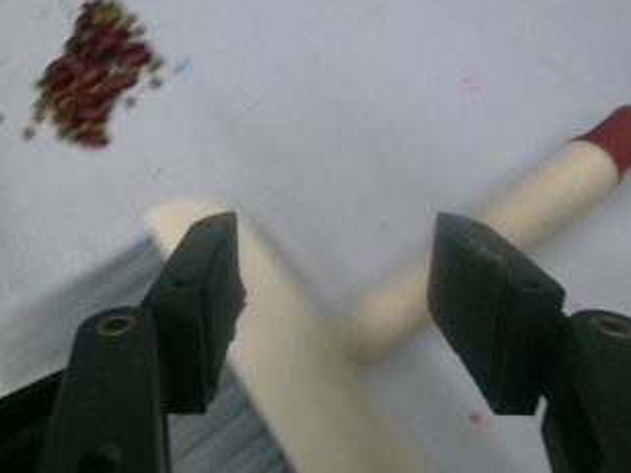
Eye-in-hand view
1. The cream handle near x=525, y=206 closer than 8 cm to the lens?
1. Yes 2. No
2.
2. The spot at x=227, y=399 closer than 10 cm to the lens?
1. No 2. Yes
1.
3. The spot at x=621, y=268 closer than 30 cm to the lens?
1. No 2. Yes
2.
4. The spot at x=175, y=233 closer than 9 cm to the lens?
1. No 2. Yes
1.
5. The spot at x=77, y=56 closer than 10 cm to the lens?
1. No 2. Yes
1.
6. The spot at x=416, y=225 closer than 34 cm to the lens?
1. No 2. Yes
2.
